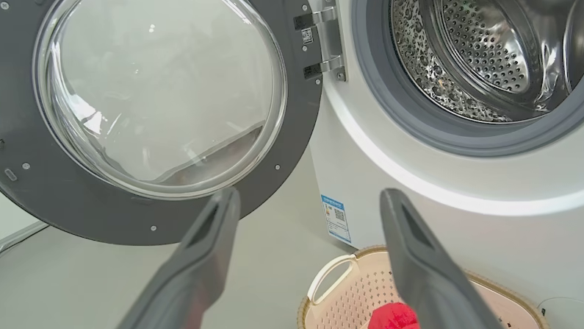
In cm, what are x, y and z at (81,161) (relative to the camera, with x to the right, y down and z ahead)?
(-23.4, -0.3, 40.0)

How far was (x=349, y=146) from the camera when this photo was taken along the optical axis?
58.8 cm

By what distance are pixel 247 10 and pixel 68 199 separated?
29.8 cm

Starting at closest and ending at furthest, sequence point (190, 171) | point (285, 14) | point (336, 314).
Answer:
point (190, 171) → point (285, 14) → point (336, 314)

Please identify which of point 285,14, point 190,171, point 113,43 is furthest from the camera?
point 285,14

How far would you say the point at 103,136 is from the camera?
1.215ft

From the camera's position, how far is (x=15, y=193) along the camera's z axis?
1.255 ft

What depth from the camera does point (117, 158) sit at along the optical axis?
1.243ft

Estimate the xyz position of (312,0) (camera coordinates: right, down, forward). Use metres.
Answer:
(0.029, -0.234, 0.512)

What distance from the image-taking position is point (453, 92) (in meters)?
0.705

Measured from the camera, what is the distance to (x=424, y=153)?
511 mm

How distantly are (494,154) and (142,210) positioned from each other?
17.34 inches

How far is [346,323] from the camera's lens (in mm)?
546

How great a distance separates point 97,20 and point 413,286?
38.8cm

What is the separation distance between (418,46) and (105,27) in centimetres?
56.5

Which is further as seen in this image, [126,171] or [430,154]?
[430,154]

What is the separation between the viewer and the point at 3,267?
93.0 cm

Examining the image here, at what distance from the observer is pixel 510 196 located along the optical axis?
442 millimetres

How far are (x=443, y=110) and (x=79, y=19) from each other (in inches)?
18.40

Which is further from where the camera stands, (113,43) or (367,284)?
(367,284)

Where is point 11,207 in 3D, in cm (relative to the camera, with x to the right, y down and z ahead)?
(-71.8, 11.1, 90.8)

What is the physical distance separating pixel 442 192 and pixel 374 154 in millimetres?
115

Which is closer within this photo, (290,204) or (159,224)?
(159,224)
